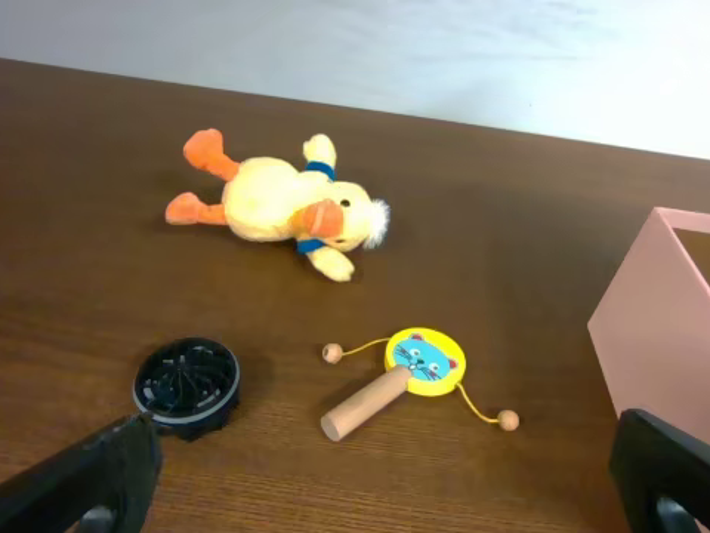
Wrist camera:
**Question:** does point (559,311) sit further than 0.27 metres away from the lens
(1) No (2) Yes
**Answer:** 2

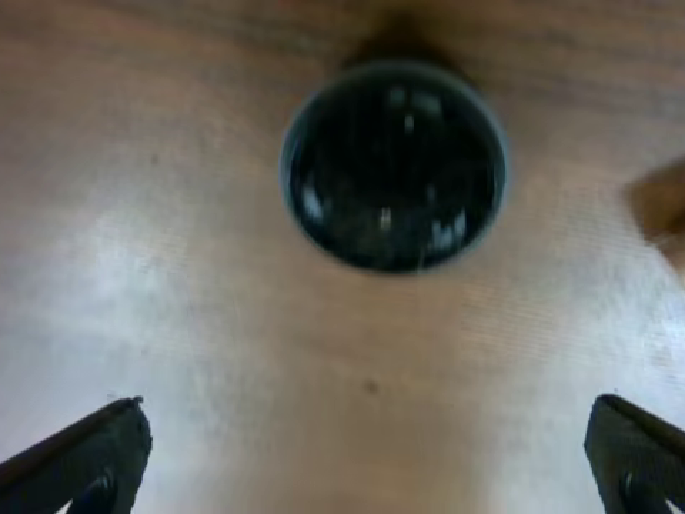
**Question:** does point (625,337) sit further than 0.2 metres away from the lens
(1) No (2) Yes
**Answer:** 1

